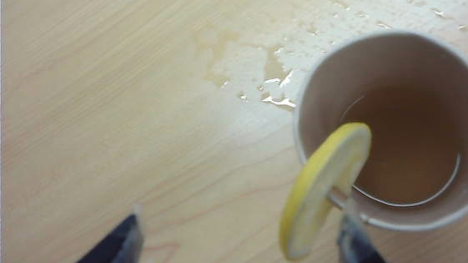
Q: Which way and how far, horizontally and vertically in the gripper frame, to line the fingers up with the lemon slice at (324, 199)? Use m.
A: The alignment correction needed for the lemon slice at (324, 199) in the gripper's frame is 0.027 meters right and 0.024 meters down.
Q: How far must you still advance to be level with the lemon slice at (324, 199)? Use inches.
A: The lemon slice at (324, 199): 1.3 inches.
